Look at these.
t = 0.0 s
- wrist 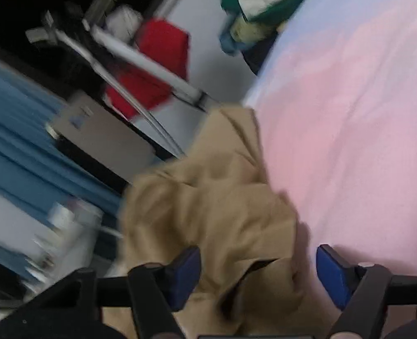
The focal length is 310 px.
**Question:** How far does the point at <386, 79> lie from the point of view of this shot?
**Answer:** From the look of it, the point at <386, 79> is 6.8 inches from the camera.

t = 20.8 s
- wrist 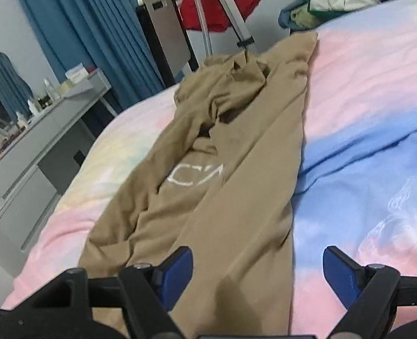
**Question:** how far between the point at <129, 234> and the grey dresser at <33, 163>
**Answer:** Measured point to point, the point at <129, 234> and the grey dresser at <33, 163> are 47.9 inches apart.

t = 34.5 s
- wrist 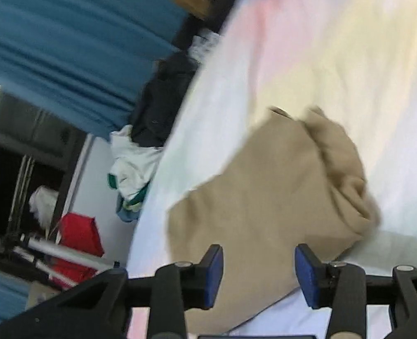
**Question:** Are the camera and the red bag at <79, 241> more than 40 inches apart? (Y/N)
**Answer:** Y

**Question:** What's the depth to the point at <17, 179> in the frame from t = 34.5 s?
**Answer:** The estimated depth of the point at <17, 179> in the frame from t = 34.5 s from the camera is 76.9 inches.

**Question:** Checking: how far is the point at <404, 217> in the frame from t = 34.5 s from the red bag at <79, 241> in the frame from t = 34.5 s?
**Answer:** A straight line from the point at <404, 217> in the frame from t = 34.5 s to the red bag at <79, 241> in the frame from t = 34.5 s would be 56.7 inches long.

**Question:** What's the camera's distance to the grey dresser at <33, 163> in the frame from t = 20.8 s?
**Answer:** The distance between the lens and the grey dresser at <33, 163> in the frame from t = 20.8 s is 50.9 inches.

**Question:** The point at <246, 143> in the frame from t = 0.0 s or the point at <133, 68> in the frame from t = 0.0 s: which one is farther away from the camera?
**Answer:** Of the point at <246, 143> in the frame from t = 0.0 s and the point at <133, 68> in the frame from t = 0.0 s, the one with the larger depth is the point at <133, 68> in the frame from t = 0.0 s.

